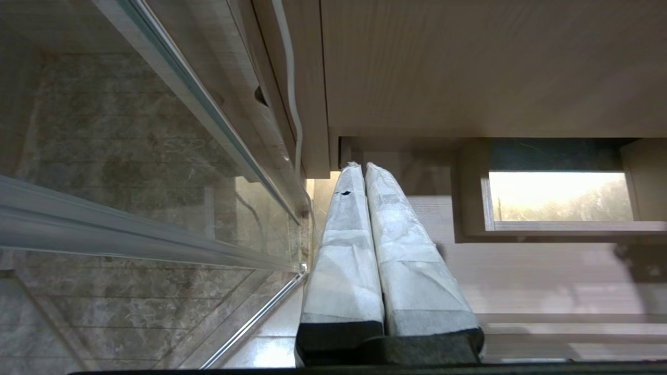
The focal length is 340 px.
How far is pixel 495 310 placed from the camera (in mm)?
690

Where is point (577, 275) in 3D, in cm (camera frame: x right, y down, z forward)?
(51.5, 17.8, 71.3)

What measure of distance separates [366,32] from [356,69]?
2.32 inches

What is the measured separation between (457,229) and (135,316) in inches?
30.01

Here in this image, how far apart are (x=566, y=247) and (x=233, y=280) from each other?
29.92 inches

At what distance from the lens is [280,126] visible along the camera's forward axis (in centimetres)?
41.3

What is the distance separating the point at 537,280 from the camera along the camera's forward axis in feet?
2.316

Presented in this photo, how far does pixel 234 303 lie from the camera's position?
2.697ft

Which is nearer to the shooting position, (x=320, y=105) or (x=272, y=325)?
(x=320, y=105)

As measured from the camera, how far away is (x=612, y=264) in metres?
0.722

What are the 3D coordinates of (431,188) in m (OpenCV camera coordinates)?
(0.209, -0.007, 0.723)

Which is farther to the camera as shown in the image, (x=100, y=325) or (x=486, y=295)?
(x=100, y=325)

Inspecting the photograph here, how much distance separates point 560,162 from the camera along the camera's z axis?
687 millimetres

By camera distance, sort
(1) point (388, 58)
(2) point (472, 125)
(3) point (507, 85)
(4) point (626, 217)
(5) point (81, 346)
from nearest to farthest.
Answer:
(1) point (388, 58)
(3) point (507, 85)
(2) point (472, 125)
(4) point (626, 217)
(5) point (81, 346)

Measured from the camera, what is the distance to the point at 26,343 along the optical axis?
0.775 m

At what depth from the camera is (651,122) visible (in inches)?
19.18

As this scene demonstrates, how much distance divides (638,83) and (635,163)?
0.383m
